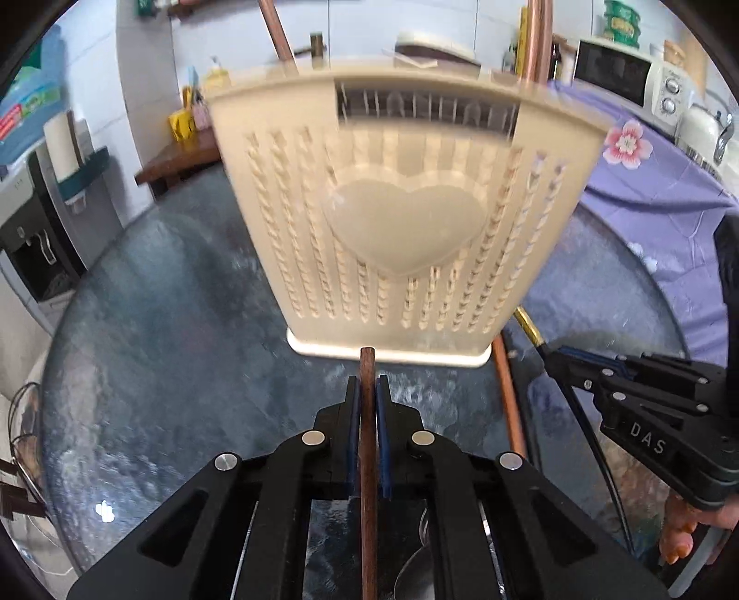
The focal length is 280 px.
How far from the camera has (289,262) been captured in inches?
4.78

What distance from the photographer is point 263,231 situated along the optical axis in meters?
0.11

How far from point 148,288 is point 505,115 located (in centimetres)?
31.0

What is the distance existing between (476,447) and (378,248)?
0.12 metres

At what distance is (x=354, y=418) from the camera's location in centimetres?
9.2

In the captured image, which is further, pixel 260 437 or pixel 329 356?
pixel 329 356

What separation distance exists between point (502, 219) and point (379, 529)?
0.499ft

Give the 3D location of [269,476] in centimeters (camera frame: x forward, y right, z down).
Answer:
(6.1, -2.6, 4.3)

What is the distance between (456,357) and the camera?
171mm

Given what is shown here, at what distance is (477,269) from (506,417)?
9.9cm

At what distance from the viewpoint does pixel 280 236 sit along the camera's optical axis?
4.28 inches

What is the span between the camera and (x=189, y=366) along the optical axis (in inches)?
6.72

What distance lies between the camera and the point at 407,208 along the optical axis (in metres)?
0.09

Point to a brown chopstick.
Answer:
[368, 462]

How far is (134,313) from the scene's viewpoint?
20.1 centimetres

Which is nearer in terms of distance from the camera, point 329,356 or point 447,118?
point 447,118

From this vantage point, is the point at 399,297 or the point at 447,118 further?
the point at 399,297

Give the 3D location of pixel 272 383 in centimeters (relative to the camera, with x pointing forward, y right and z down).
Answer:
(16.7, -6.0, 4.6)
